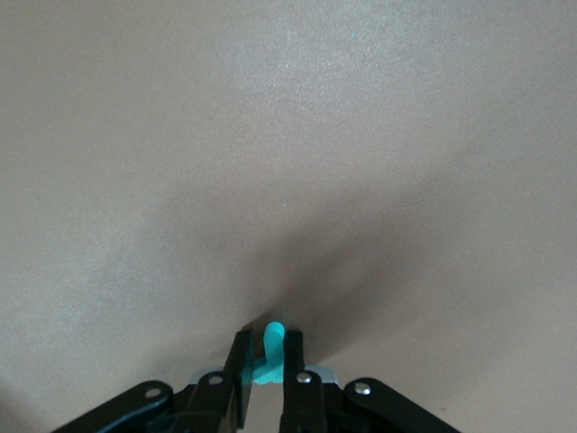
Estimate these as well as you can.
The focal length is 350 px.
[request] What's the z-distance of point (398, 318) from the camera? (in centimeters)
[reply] approximately 15.1 cm
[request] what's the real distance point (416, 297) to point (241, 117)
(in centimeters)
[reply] approximately 10.4 cm
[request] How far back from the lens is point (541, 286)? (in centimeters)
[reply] approximately 14.5 cm
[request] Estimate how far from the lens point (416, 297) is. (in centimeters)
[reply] approximately 14.8 cm
